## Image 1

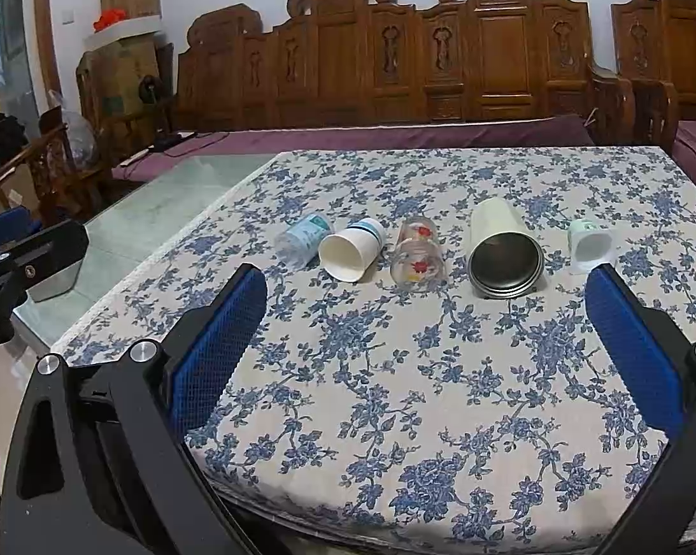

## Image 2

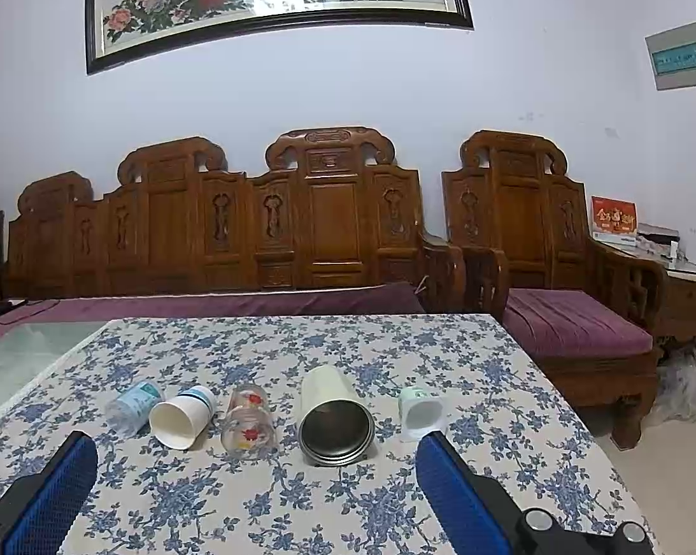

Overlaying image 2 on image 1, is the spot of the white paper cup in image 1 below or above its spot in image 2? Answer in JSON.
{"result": "above"}

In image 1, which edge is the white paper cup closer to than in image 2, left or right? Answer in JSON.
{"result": "right"}

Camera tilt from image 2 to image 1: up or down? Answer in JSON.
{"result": "down"}

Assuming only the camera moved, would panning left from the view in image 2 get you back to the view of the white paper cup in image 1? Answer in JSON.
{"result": "yes"}

